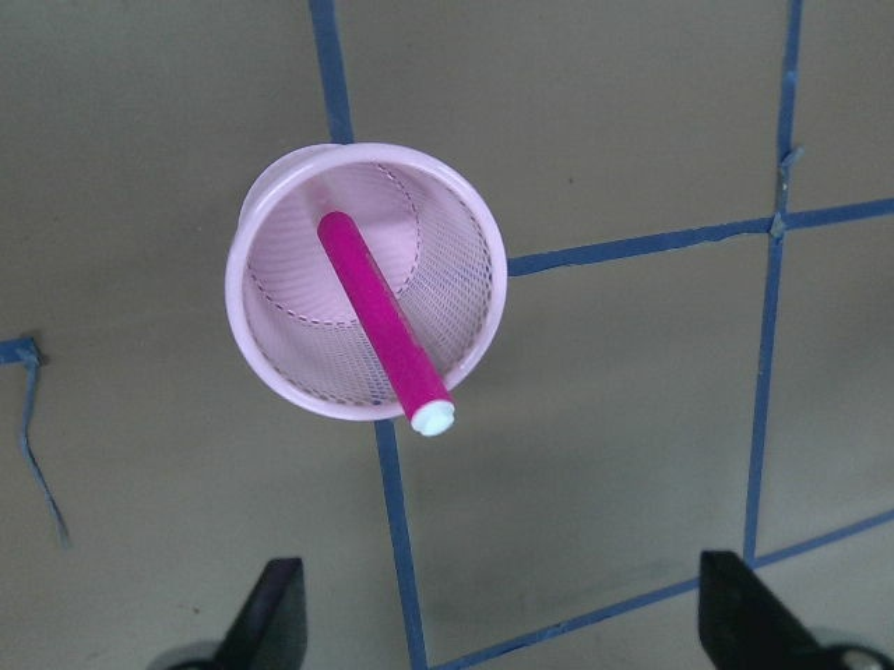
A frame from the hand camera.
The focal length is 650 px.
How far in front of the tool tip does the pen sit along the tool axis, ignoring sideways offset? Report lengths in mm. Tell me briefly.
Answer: Around 69 millimeters forward.
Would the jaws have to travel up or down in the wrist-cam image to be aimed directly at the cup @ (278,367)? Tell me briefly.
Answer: Shift up.
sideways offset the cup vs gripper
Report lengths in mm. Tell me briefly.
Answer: From here, 68 millimeters to the left.
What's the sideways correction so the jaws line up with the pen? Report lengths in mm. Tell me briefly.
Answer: That's 35 millimeters to the left.
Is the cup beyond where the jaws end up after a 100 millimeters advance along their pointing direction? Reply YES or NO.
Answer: NO.
